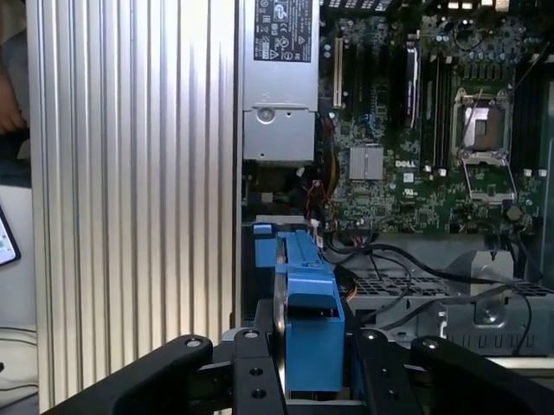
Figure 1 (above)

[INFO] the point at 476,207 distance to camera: 456 millimeters
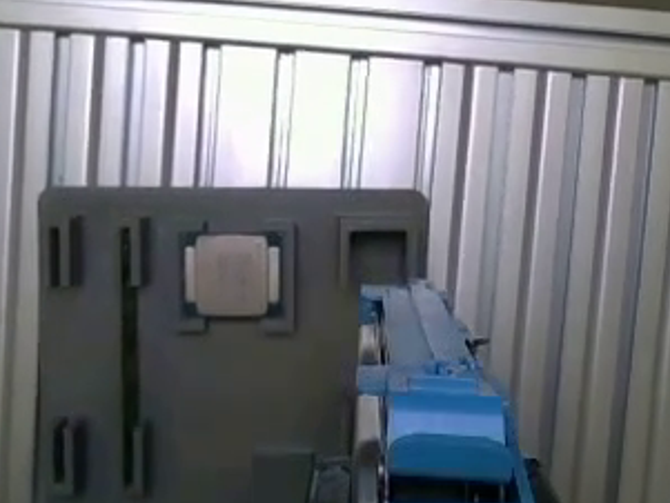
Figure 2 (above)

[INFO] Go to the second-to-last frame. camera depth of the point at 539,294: 403 millimeters
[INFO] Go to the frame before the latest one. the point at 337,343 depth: 122 millimeters
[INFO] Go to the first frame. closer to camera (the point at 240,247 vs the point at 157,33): The point at 240,247
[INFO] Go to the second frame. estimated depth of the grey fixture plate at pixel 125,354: 469 millimeters
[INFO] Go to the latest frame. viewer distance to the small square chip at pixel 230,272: 454 millimeters
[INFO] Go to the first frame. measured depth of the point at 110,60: 452 millimeters
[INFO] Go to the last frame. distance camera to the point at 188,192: 463 millimeters
